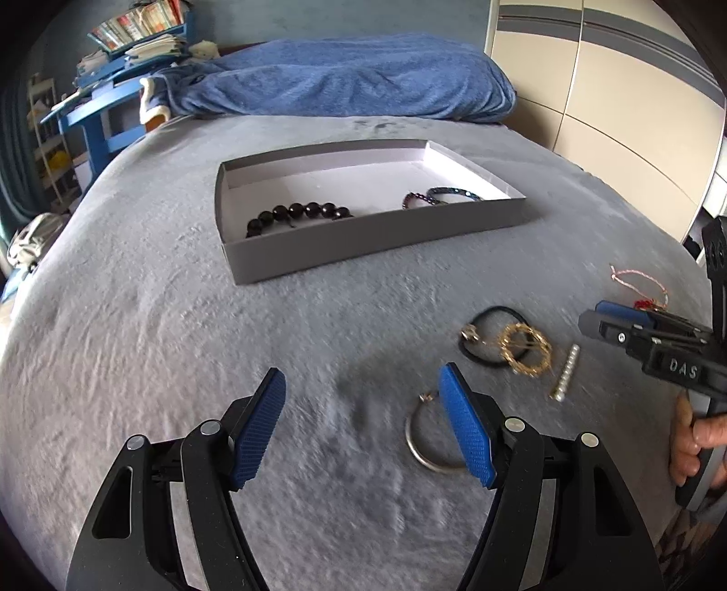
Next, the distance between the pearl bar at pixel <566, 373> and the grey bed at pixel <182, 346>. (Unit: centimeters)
My estimate is 24.3 centimetres.
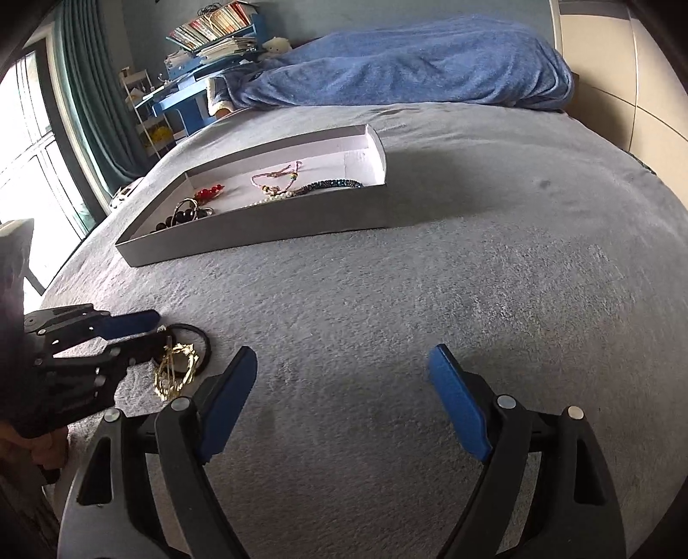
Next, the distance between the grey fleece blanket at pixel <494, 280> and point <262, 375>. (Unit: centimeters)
My estimate is 14.8 centimetres.
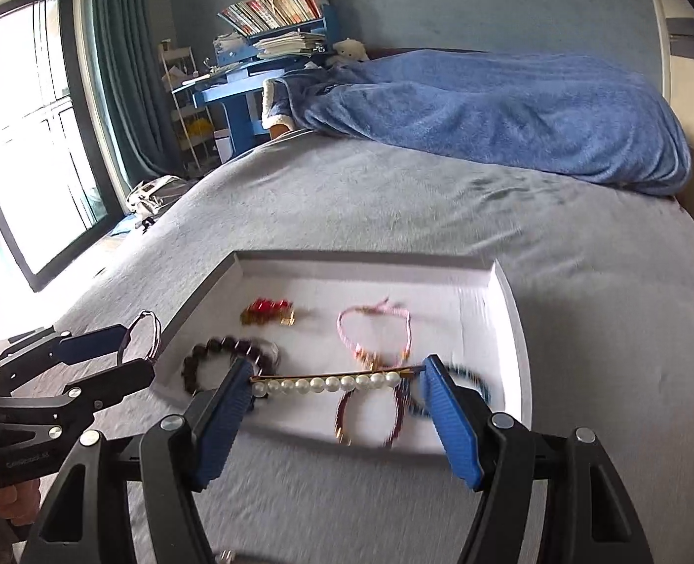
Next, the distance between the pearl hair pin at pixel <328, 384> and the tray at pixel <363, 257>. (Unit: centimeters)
My estimate is 21.0 centimetres.
